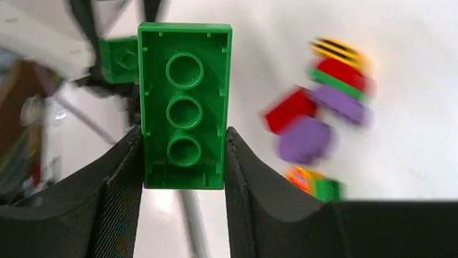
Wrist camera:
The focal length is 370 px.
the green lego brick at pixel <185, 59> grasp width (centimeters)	3.1
